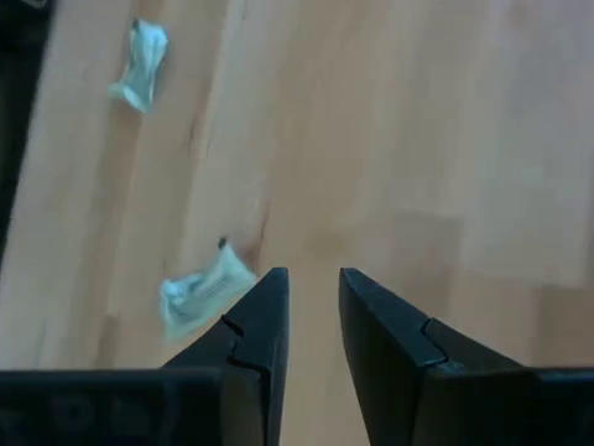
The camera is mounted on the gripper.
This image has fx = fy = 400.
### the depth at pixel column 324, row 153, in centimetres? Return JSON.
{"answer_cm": 18.5}

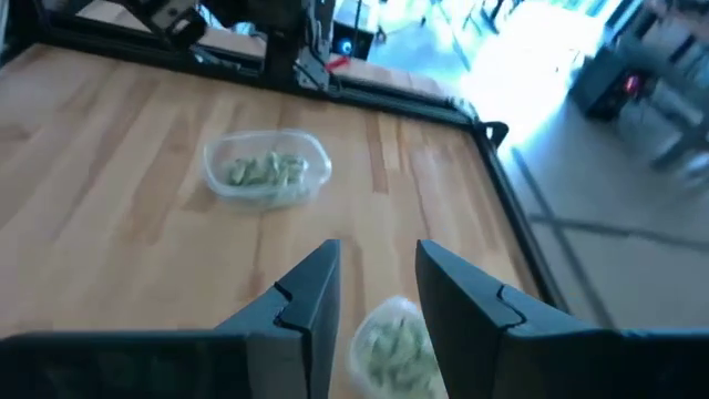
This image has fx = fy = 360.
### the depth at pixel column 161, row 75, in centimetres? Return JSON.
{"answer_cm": 56.2}

